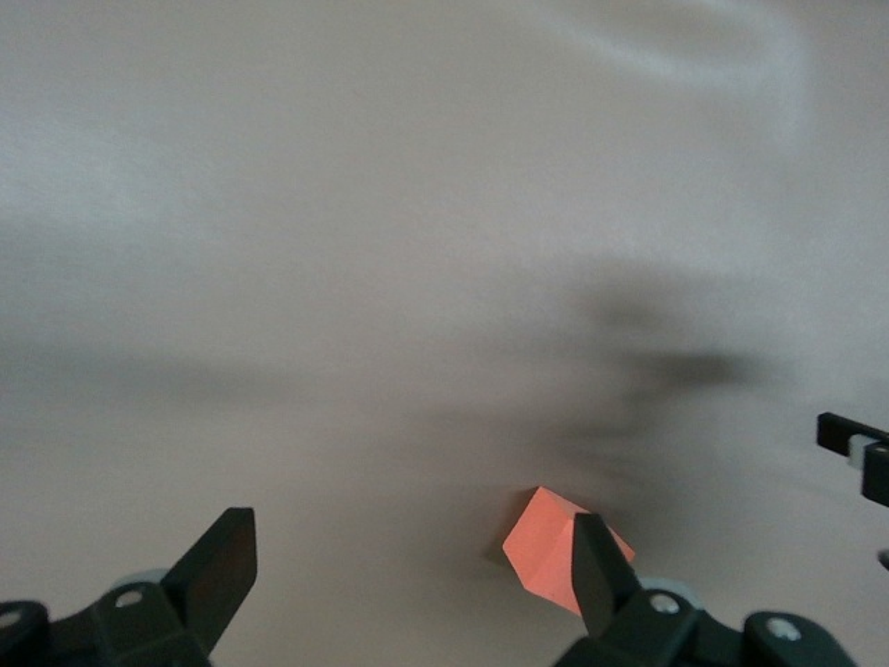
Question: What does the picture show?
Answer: A small orange faceted object sits on a plain greyish surface, partly hidden by one of the black gripper fingers.

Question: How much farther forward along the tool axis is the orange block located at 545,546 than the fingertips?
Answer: About 21.2 cm

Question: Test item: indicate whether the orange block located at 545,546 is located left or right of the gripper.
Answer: Right

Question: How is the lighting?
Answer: The lighting is dim and soft, with blurry shadows and faint glare on the surface.

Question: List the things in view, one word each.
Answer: Gripper, block, surface

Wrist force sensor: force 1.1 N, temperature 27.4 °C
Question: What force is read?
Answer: The wrist sensor reads a force of 1.1 N.

